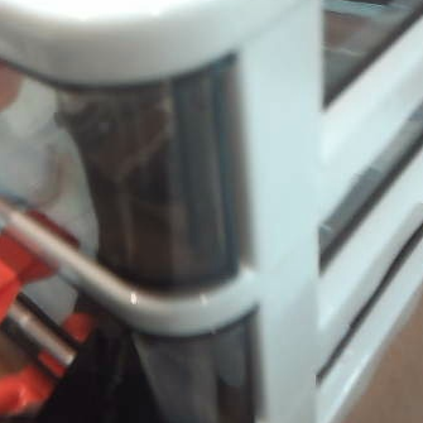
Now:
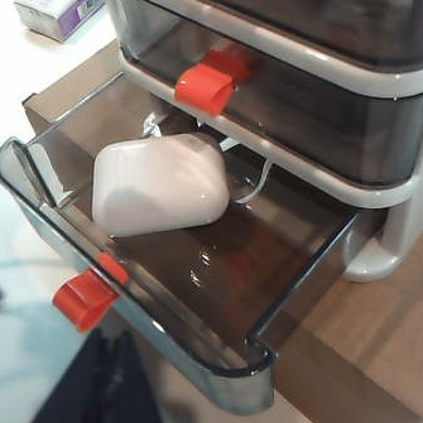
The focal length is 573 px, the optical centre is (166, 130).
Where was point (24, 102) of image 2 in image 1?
out of view
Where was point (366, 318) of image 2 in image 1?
out of view
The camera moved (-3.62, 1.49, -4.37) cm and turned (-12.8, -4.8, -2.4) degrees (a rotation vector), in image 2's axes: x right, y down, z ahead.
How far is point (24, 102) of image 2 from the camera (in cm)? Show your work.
Same point in image 1: out of view, so can't triangulate
Estimated depth ≈ 32.0 cm
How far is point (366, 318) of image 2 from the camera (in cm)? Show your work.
Same point in image 1: out of view, so can't triangulate
Estimated depth ≈ 20.7 cm
